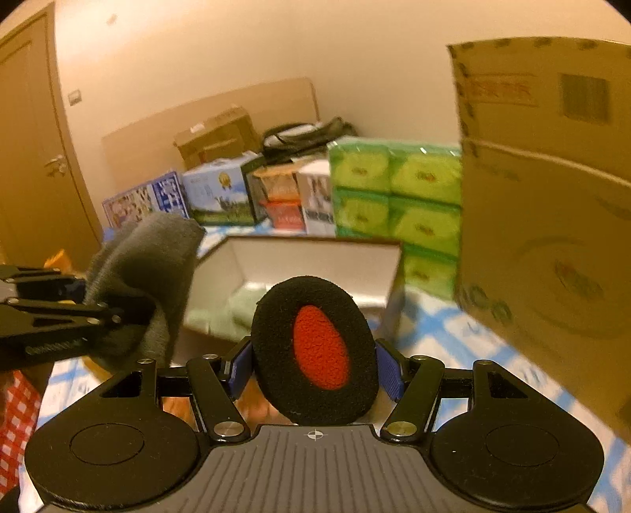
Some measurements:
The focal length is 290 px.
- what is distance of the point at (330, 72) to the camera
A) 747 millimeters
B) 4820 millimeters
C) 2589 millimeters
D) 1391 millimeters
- D)
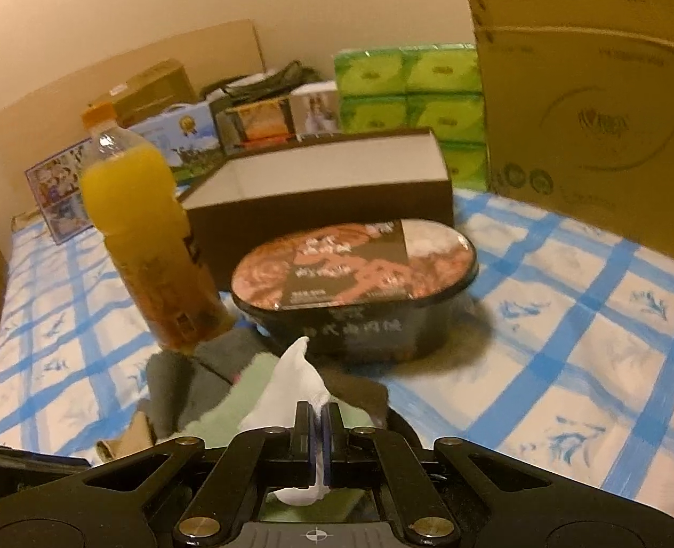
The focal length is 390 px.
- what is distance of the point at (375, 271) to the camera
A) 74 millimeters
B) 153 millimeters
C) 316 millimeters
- C)
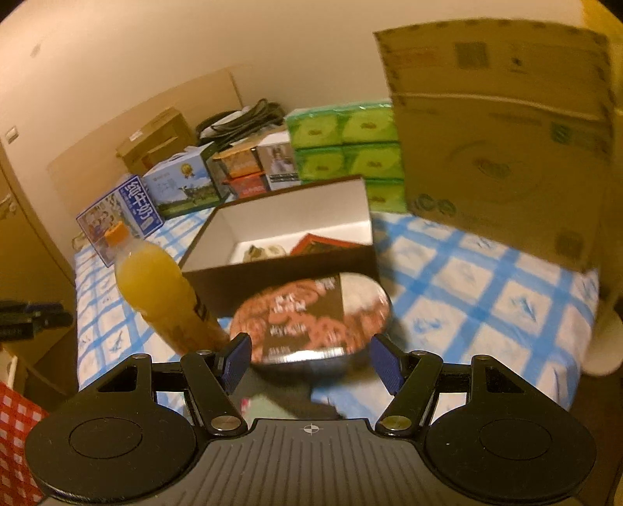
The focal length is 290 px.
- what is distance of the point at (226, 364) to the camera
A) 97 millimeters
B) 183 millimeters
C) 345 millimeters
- A)
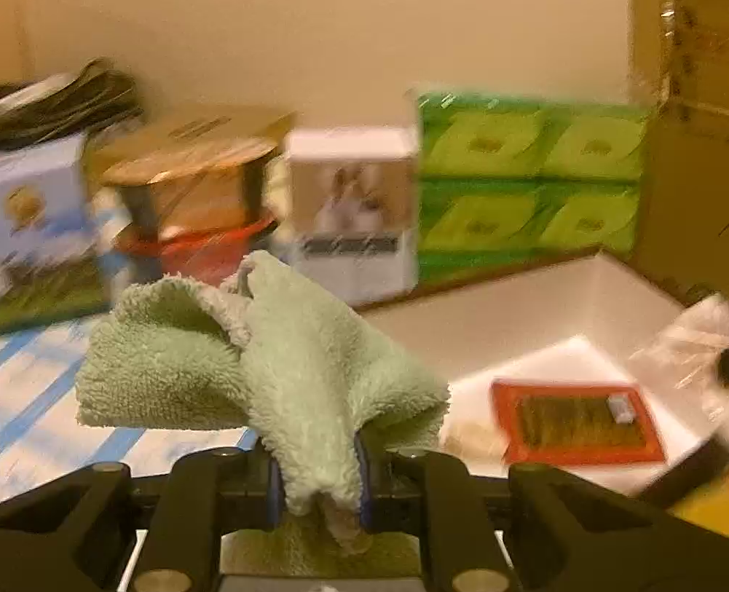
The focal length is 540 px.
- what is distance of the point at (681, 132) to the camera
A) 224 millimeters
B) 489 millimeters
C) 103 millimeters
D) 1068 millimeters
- B)
